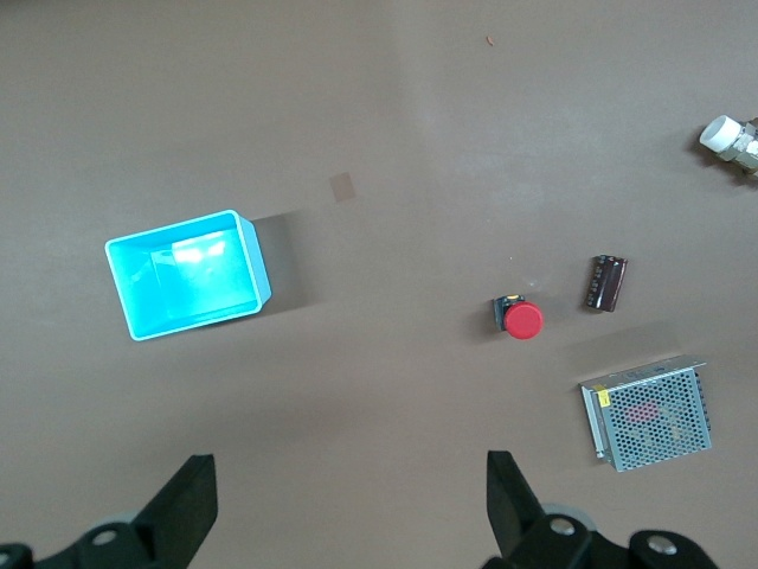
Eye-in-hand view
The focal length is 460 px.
Could you tell me how far to the left or right the red button is from the fingers?
=> Roughly 15.3 centimetres right for the red button.
How far does the hand have to reach forward to get level with the red button?
=> Approximately 29.9 centimetres.
